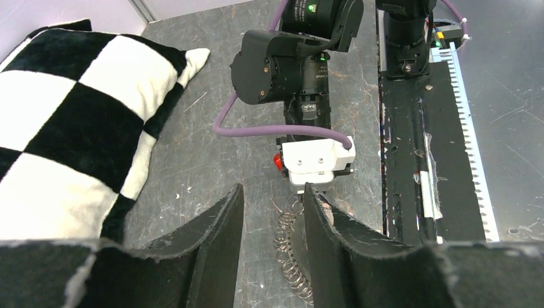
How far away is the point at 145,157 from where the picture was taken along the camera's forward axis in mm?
554

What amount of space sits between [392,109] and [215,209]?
0.43 m

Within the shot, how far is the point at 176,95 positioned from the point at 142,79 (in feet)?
0.31

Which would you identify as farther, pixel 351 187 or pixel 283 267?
pixel 351 187

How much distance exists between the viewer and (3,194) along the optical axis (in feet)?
1.22

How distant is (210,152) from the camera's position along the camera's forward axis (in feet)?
1.76

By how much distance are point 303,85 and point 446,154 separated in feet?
0.82

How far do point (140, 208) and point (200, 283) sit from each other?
513 millimetres

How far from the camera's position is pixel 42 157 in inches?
16.13

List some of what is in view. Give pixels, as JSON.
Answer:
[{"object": "ring coil", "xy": [289, 253]}]

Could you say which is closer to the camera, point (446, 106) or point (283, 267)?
point (283, 267)

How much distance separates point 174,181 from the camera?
20.68 inches

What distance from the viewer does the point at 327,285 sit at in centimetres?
8.0

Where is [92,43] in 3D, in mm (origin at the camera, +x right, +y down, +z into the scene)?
(-360, -218, 536)

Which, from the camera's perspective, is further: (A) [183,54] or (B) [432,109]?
(A) [183,54]

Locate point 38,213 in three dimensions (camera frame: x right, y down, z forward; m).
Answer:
(-0.329, 0.081, 0.380)

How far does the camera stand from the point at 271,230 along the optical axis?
0.42 metres

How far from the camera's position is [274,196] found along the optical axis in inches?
17.71
